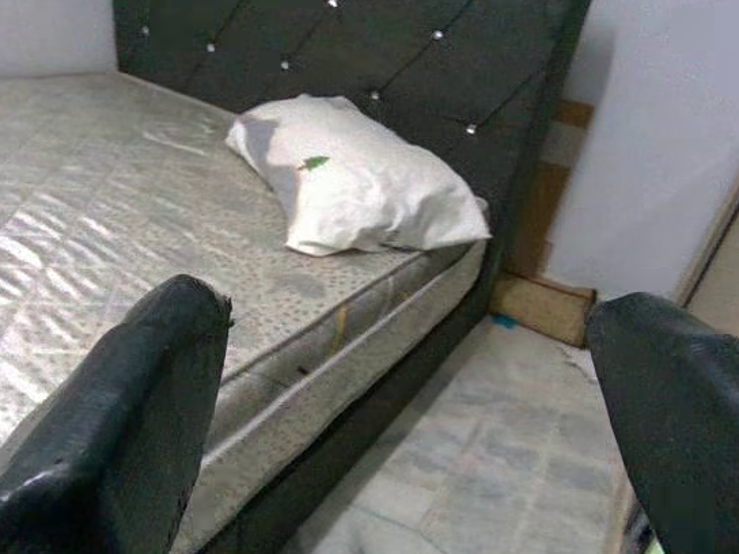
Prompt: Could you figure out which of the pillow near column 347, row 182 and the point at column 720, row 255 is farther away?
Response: the point at column 720, row 255

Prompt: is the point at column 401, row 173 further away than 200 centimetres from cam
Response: nope

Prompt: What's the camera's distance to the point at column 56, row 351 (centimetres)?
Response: 61.6 centimetres

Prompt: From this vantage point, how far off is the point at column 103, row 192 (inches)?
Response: 39.7 inches

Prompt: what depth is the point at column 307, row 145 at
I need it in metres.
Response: 1.030 metres

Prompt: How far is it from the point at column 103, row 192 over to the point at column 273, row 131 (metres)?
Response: 0.344 metres

